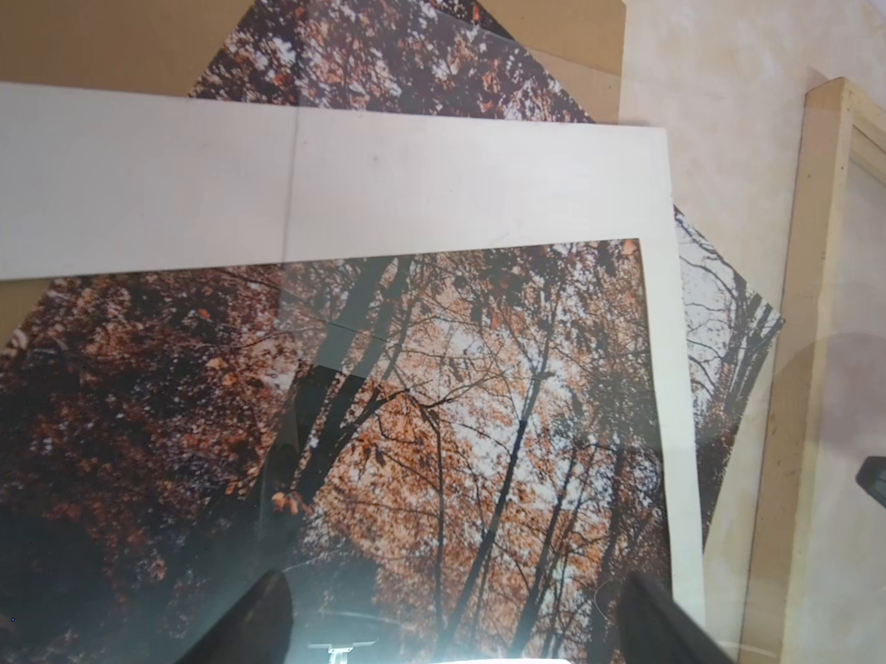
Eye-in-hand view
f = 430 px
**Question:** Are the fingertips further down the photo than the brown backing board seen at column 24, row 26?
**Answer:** yes

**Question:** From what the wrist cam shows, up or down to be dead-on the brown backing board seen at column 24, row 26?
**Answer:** up

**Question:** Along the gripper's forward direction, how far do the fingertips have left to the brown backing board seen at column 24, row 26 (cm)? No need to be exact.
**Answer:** 9 cm

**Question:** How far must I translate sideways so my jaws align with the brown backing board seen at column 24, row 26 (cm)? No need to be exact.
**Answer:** 12 cm left

